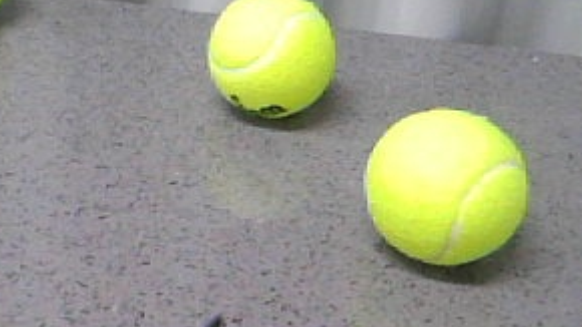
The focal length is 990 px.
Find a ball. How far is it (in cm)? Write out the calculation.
Location: (446, 187)
Edge pixels: (364, 187), (528, 187)
Span in pixels = 528 - 364 = 164 px
Physical span ~ 6.6 cm
Depth = focal length * physical span / span in pixels = 990 * 6.6 / 164 = 39.8 cm
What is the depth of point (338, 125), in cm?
53.0
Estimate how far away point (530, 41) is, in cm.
67.1
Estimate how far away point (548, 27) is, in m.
0.66
